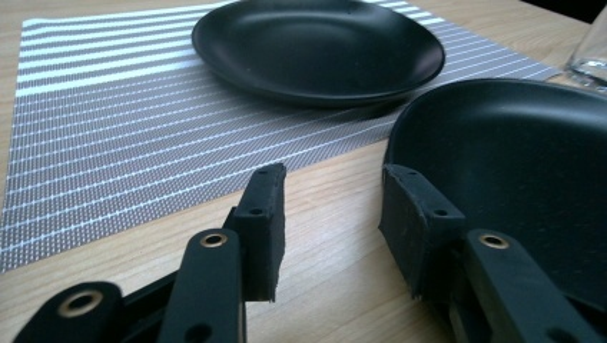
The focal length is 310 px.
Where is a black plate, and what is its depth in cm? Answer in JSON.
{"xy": [335, 53], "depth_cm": 28.1}
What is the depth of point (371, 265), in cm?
14.7
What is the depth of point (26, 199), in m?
0.158
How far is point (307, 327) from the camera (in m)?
0.125
